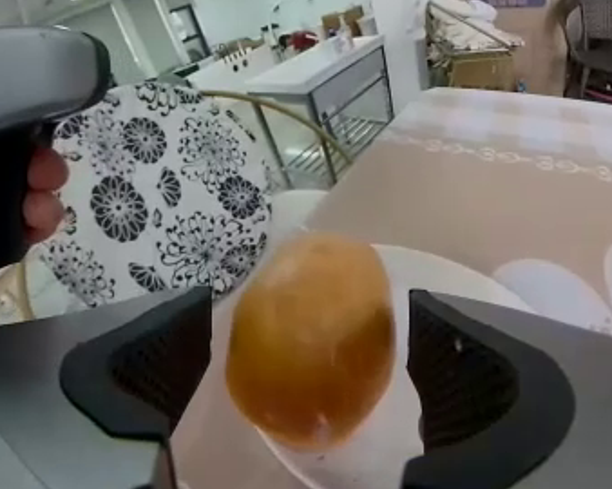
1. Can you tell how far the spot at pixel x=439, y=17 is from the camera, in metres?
It's roughly 0.685 m from the lens.
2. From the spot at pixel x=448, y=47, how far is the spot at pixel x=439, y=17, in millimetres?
Approximately 129 mm.
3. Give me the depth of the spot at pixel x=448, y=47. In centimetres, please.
The spot at pixel x=448, y=47 sits about 77.8 cm away.
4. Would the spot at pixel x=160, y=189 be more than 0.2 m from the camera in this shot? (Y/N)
Y.
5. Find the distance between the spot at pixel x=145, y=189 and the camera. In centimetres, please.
I'd say 38.1 cm.
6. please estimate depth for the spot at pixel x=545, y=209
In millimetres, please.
The depth is 159 mm.
